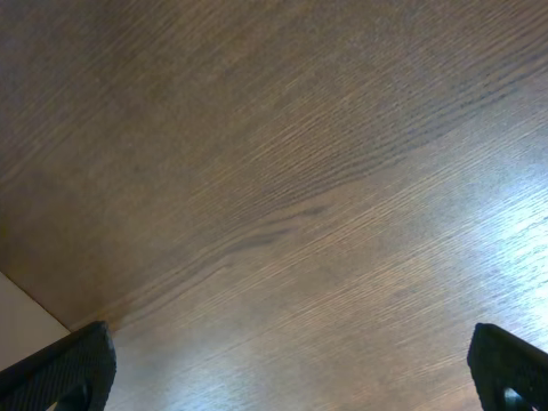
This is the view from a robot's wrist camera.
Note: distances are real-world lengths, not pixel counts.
The vector from the spot at pixel 121,230 to the spot at pixel 244,343 has a length of 157 millimeters.
In this photo, of the spot at pixel 121,230 and the spot at pixel 271,119, the one closer to the camera is the spot at pixel 271,119.
The range from the camera to the spot at pixel 219,353 is 368 millimeters.
From the viewpoint of this photo, the spot at pixel 477,128 is 266 millimeters away.
From the camera, the spot at pixel 244,343 is more distant than the spot at pixel 260,22 by 89 millimeters.
In camera coordinates, the spot at pixel 357,23 has a depth of 260 millimeters.
